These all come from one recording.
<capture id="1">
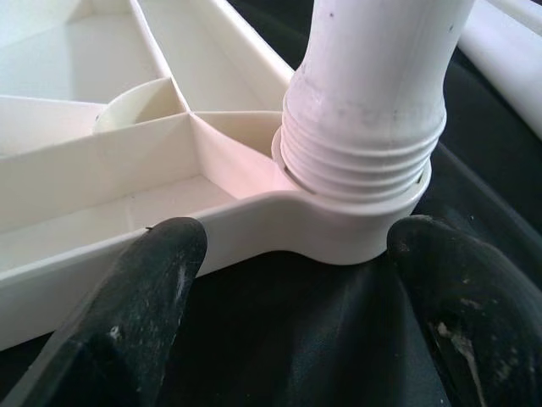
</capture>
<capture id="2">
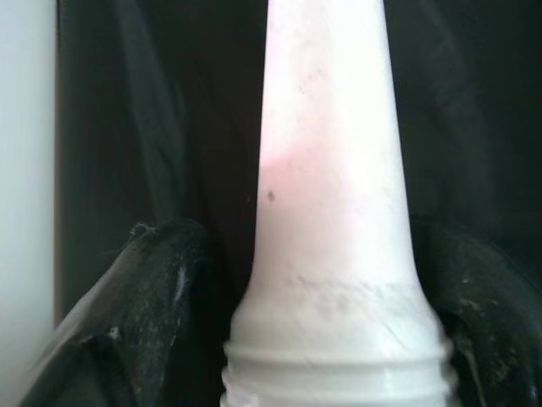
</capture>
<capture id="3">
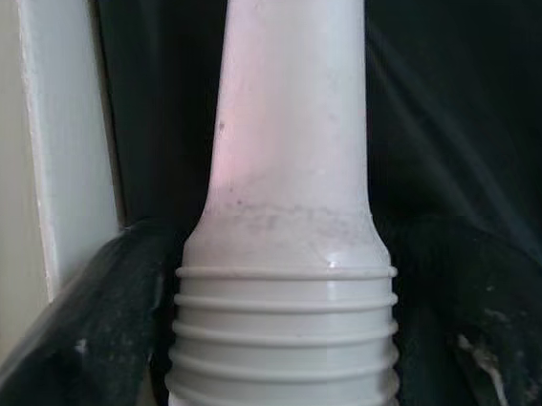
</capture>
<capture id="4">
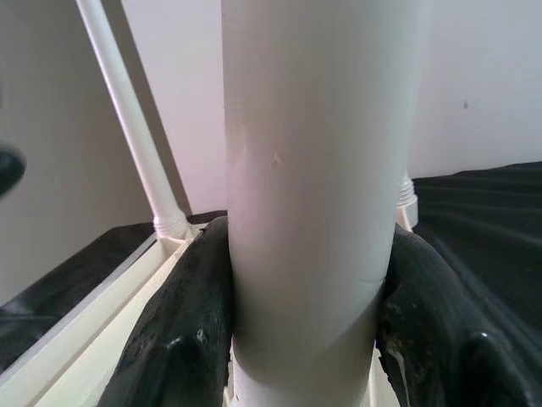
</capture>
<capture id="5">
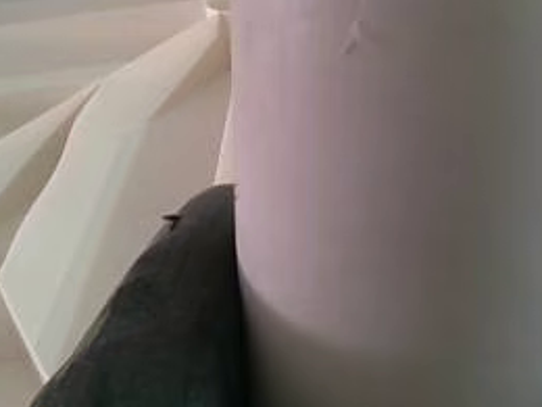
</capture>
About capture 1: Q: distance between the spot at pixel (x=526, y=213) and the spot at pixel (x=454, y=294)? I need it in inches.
3.9in
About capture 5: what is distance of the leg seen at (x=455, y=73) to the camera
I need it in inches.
2.2in
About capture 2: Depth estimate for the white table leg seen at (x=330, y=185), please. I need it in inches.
2.9in
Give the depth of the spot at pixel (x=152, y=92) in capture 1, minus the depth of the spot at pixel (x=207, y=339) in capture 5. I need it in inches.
3.2in
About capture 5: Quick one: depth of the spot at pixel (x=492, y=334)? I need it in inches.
2.4in
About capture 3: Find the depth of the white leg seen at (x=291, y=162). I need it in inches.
3.0in
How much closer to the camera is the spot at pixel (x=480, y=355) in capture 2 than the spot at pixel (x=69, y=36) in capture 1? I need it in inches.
7.5in
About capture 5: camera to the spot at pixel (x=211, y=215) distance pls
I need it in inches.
3.2in
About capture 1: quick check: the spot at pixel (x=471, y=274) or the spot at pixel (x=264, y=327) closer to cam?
the spot at pixel (x=471, y=274)
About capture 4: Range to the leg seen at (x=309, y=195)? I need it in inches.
2.3in
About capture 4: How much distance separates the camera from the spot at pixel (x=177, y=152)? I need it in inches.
24.6in
